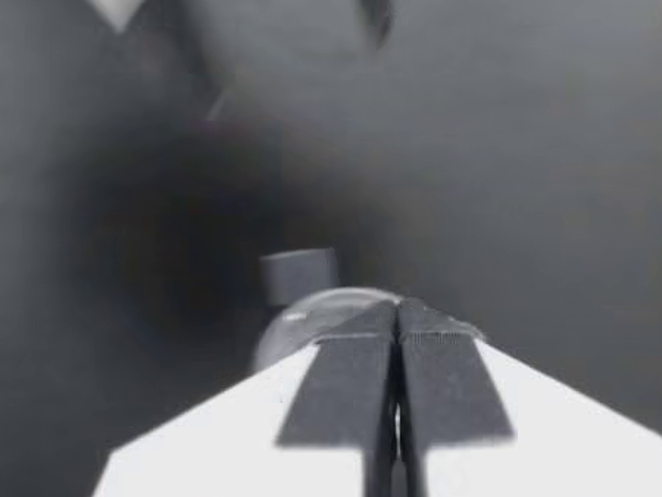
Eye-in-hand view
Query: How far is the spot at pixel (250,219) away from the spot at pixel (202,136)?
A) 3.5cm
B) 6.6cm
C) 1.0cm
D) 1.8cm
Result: A
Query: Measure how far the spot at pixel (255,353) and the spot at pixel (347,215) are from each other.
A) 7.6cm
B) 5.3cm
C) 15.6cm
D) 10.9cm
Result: B
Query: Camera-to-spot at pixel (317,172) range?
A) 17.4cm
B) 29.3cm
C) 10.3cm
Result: B
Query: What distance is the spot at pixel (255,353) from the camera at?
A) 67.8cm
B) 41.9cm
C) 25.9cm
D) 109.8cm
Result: C
